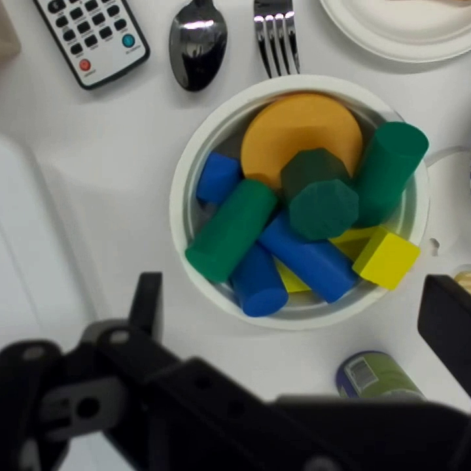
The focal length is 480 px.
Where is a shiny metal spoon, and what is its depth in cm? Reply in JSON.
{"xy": [197, 28], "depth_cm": 29.4}
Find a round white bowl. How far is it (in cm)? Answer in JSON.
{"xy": [308, 313], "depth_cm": 30.6}
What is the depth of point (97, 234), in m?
0.345
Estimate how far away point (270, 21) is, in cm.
30.8
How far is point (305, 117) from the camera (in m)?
0.272
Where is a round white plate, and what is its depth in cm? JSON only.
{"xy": [415, 31], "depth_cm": 31.3}
